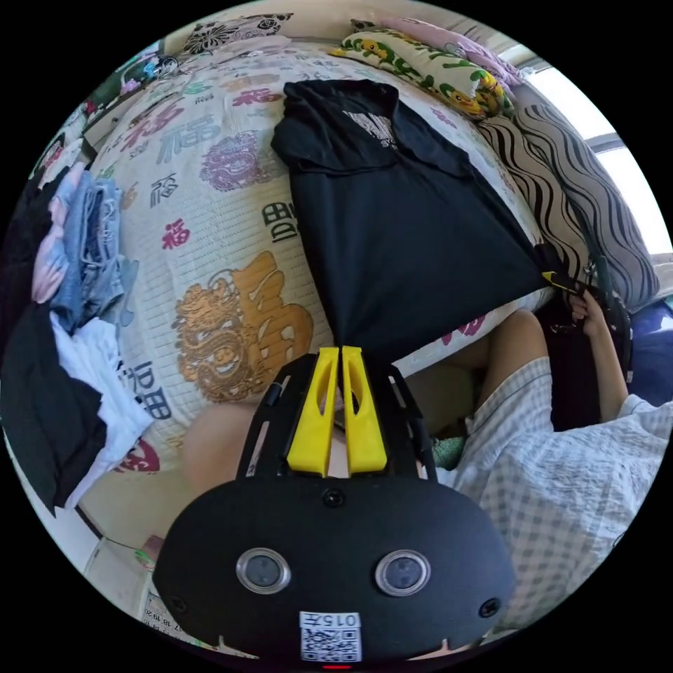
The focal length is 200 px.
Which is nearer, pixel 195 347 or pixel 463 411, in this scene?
pixel 195 347

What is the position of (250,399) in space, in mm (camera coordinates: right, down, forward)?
(-134, 83, 271)

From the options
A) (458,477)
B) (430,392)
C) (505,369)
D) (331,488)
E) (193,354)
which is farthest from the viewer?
(430,392)

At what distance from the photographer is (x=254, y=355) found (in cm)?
26.5

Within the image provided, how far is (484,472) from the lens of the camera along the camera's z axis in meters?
0.257

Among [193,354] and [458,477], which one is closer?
[193,354]

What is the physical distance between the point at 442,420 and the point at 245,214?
1302mm

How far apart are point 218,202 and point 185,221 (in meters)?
0.063

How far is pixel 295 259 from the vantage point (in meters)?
0.271

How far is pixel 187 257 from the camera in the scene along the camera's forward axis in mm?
228

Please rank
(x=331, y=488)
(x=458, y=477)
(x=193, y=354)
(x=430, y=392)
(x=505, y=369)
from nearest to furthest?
(x=331, y=488) < (x=193, y=354) < (x=458, y=477) < (x=505, y=369) < (x=430, y=392)

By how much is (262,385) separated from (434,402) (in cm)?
105.0

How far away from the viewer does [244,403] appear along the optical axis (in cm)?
26.2

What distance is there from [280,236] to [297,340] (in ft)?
0.527

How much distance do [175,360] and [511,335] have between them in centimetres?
72.8

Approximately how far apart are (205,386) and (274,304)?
0.160m

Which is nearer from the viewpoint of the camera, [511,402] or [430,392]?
[511,402]

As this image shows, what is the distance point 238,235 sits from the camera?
24.9cm

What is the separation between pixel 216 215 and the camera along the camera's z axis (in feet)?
0.774

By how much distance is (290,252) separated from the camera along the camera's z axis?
26.9 centimetres

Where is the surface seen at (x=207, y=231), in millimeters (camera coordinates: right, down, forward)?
(-205, -174, 234)

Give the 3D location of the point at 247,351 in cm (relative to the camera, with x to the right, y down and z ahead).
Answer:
(-13.2, 1.1, 26.2)

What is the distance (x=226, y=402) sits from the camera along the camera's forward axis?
25.6cm
